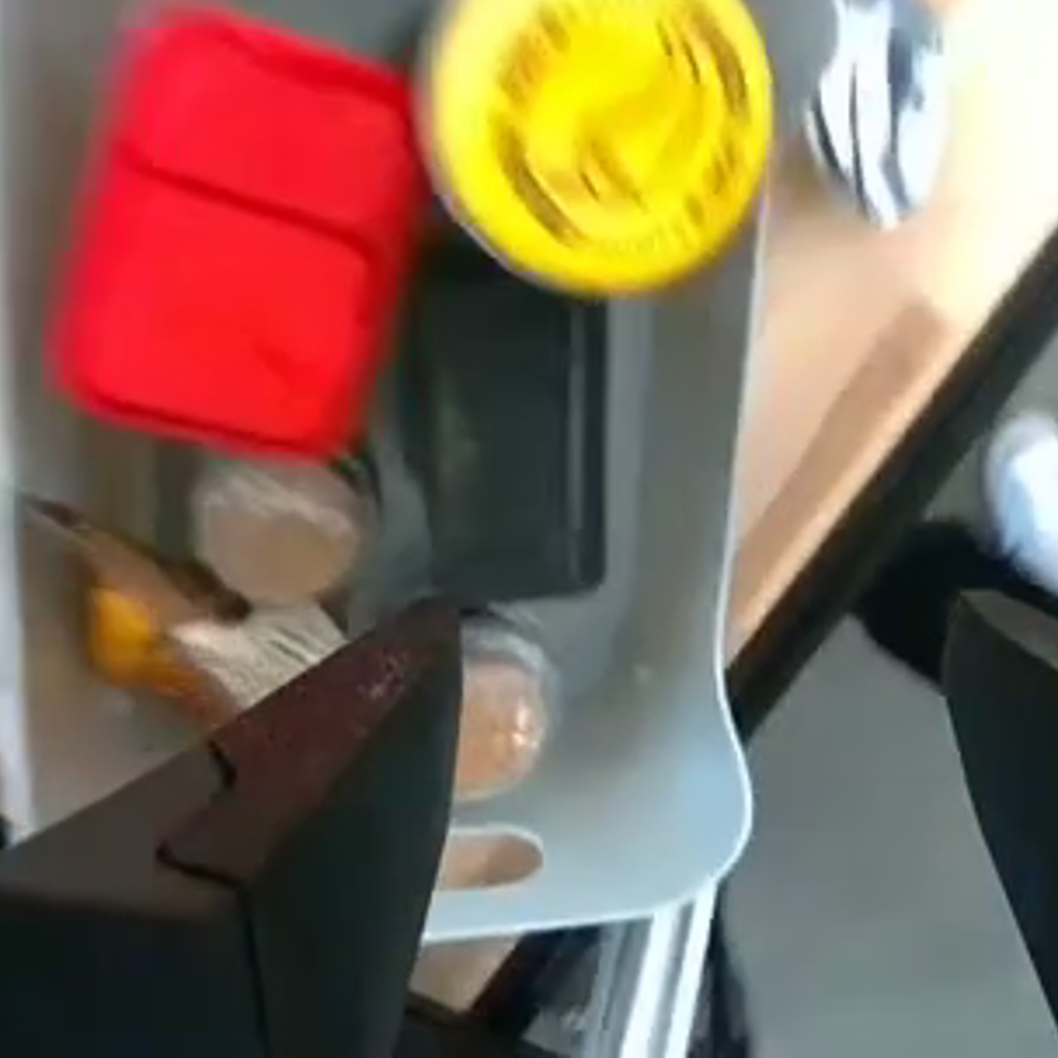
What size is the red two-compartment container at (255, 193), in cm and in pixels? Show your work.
Actual size ≈ 6.4 cm
Edge pixels: (190, 438), (295, 37)
Apparent size = √((295 - 190)² + (438 - 37)²) = 415 px
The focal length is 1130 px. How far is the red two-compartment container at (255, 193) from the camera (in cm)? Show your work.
Depth = focal length × actual size / apparent size = 1130 × 6.4 / 415 = 17.4 cm
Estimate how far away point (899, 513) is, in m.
0.317
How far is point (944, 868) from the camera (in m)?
1.479
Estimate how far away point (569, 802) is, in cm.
25.7
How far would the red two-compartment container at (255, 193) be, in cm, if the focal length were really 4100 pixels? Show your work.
Depth = focal length × actual size / apparent size = 4100 × 6.4 / 415 = 63.2 cm
